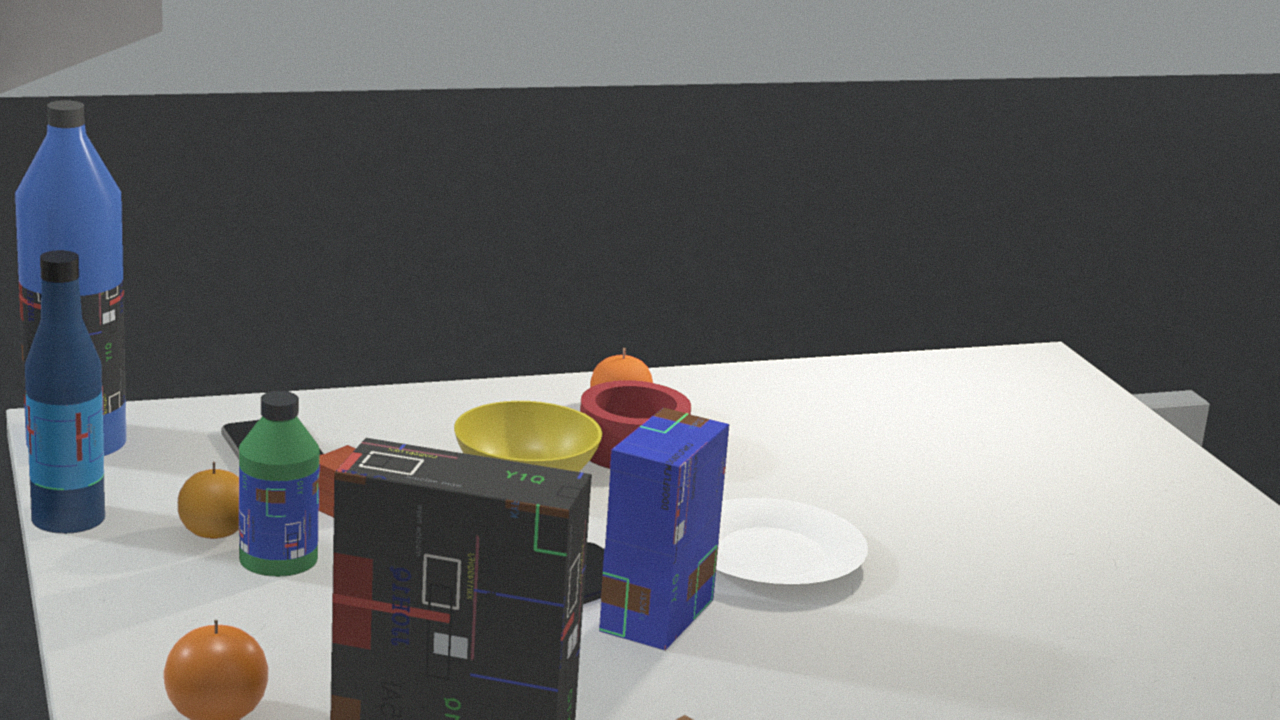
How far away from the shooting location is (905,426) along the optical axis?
208.2 centimetres

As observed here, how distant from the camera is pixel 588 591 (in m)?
1.707

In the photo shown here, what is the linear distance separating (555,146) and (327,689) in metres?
4.425

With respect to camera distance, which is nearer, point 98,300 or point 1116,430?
point 98,300

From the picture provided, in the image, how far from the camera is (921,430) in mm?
2076

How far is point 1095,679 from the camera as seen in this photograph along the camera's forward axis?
164.9cm

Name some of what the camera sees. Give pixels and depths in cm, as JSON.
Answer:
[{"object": "box", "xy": [663, 527], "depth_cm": 160.8}, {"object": "bowl", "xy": [529, 433], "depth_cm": 195.6}]

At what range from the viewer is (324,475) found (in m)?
1.807

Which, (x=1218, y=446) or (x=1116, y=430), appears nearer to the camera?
(x=1116, y=430)

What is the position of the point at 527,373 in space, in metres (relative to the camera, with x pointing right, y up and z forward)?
(-0.231, -0.028, 4.374)

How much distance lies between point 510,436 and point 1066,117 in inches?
193.34

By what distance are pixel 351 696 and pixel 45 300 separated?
1.473 feet

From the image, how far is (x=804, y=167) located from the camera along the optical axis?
5882 mm

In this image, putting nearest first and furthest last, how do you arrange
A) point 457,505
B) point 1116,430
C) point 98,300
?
1. point 457,505
2. point 98,300
3. point 1116,430

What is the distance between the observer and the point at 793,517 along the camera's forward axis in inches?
72.94

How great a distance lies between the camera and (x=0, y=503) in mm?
3671

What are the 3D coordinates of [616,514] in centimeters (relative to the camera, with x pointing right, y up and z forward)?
(-1.8, -11.7, 162.2)

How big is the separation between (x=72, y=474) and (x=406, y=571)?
0.435 metres
